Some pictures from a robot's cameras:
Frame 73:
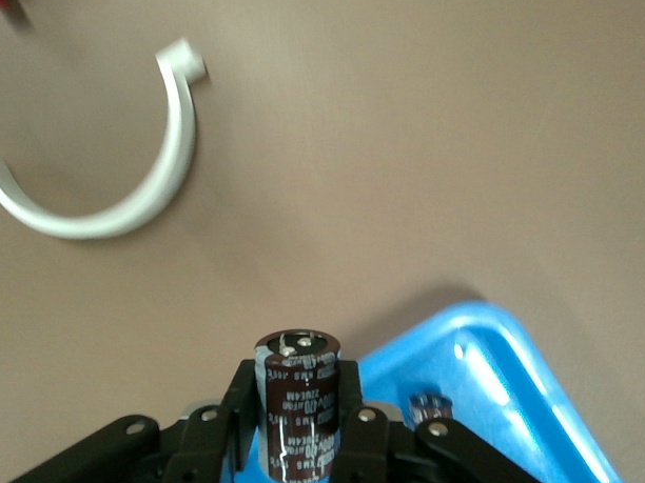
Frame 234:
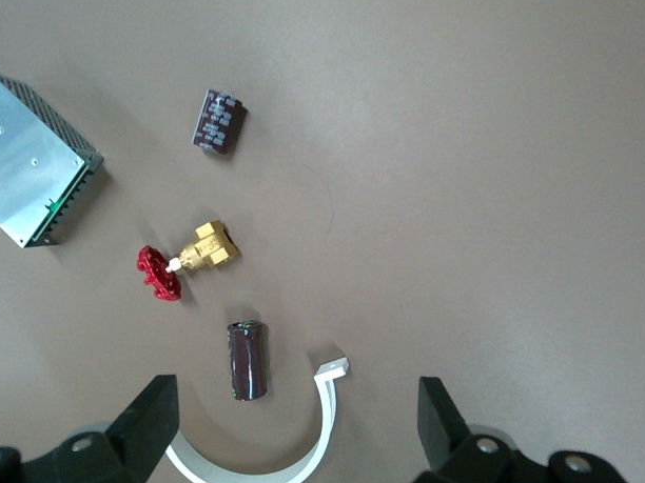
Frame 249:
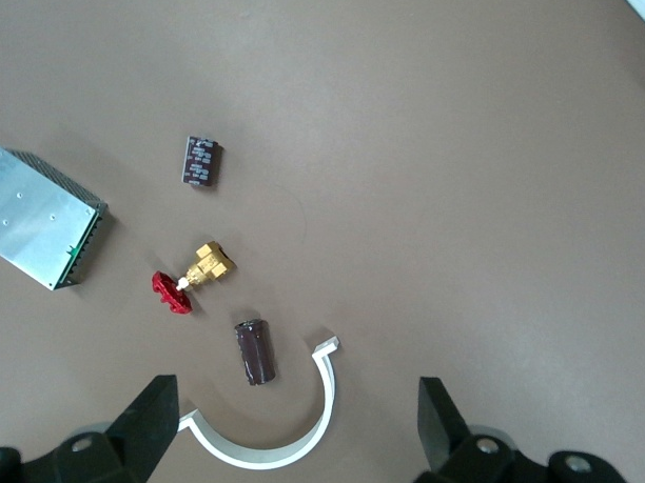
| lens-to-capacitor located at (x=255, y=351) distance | 0.409 meters |
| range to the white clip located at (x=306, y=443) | 0.415 meters |
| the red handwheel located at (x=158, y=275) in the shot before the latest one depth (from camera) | 0.332 meters |
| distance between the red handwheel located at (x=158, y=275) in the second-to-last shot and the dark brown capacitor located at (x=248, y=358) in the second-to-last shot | 0.100 meters |
